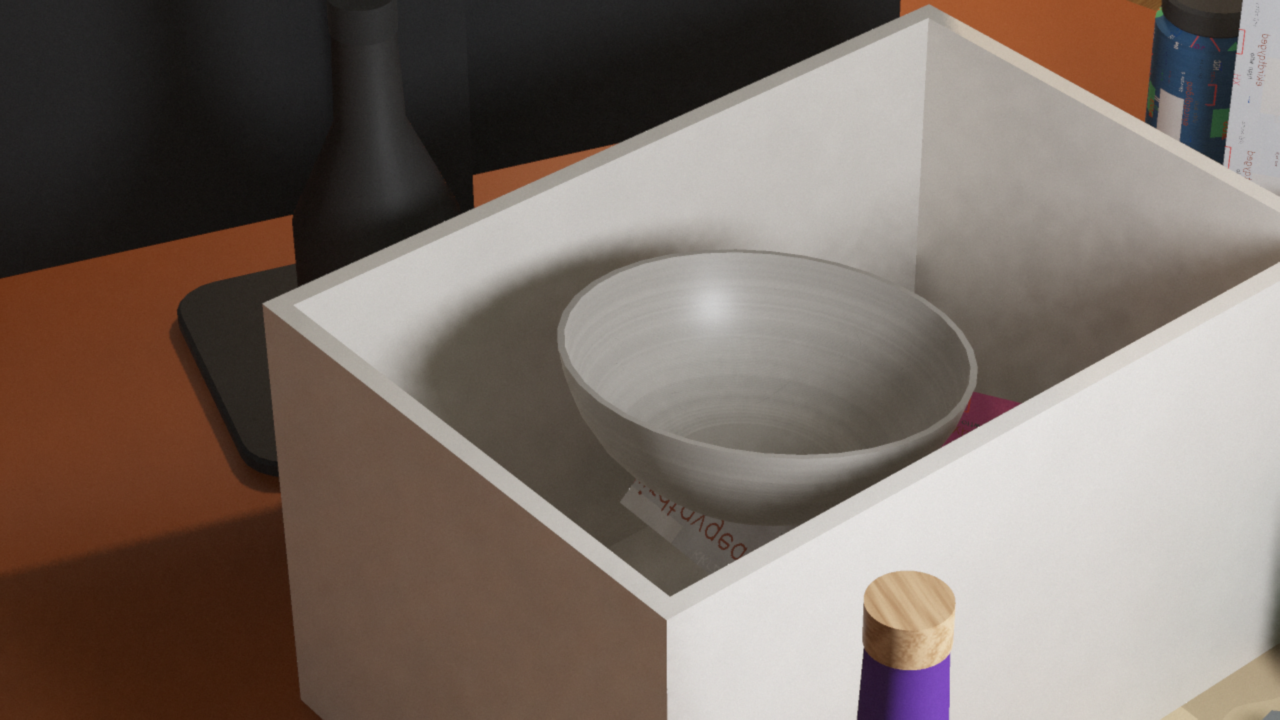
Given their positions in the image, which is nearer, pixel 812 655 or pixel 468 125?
pixel 812 655

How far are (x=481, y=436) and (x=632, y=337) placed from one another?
101mm

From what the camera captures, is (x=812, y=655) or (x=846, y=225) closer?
(x=812, y=655)

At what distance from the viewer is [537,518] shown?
119.4 centimetres

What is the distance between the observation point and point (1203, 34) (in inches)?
64.52

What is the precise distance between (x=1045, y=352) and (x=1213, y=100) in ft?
0.712

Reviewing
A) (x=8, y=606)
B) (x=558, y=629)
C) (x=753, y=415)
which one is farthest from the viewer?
(x=8, y=606)

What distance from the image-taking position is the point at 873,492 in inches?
47.43

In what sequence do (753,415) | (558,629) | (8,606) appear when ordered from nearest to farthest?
(558,629), (753,415), (8,606)

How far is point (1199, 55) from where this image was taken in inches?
64.71

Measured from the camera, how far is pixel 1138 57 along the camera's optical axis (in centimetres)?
189.0

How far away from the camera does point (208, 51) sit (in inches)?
59.48

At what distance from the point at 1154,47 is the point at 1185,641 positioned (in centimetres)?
39.4

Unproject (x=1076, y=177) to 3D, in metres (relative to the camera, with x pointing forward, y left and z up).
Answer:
(1.453, -0.200, 0.084)

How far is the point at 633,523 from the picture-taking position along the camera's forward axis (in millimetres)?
1523

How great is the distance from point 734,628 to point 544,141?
49.3cm

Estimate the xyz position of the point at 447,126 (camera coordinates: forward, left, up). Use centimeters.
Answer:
(155.4, 9.4, 11.4)

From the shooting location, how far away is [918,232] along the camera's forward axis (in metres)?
1.563

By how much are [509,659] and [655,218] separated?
25.8cm

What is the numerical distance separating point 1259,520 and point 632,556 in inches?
11.84

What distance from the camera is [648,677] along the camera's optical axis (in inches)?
46.22

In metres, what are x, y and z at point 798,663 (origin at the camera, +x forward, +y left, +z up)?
(1.214, -0.061, -0.116)

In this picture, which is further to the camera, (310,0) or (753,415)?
(310,0)
